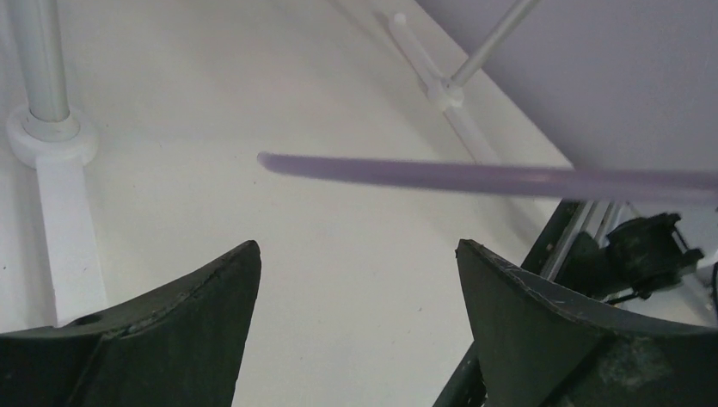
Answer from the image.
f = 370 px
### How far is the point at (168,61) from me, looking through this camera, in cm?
Roughly 42.5 centimeters.

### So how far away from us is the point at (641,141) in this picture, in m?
Roughly 0.685 meters.

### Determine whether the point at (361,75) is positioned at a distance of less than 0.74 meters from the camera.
Yes.

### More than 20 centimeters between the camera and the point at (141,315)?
No.

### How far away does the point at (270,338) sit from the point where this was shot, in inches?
Roughly 12.8 inches.

